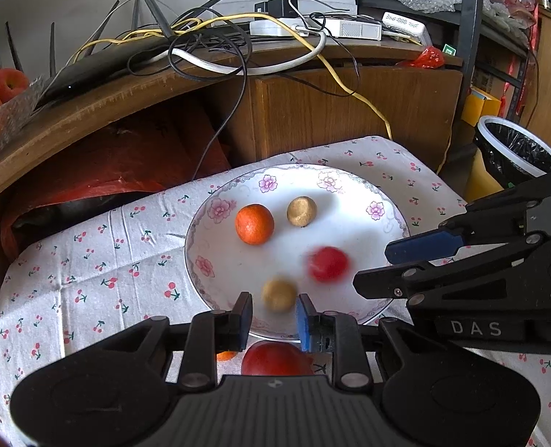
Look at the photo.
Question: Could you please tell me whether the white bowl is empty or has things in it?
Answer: The white bowl has a few small, roundish things in it.

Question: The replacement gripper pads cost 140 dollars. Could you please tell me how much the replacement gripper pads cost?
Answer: The replacement gripper pads cost 140 dollars.

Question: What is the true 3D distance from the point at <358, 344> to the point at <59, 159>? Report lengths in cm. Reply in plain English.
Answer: The point at <358, 344> and the point at <59, 159> sit about 40 cm from each other.

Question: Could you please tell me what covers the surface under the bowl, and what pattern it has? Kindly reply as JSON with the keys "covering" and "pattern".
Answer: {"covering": "cloth", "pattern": "floral"}

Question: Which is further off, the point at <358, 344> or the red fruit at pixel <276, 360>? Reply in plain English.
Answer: Of the point at <358, 344> and the red fruit at pixel <276, 360>, the more remote from the camera is the red fruit at pixel <276, 360>.

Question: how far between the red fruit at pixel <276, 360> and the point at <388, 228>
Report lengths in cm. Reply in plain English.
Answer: The vector from the red fruit at pixel <276, 360> to the point at <388, 228> has a length of 15 cm.

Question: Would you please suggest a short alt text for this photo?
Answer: Black gripper near a white bowl

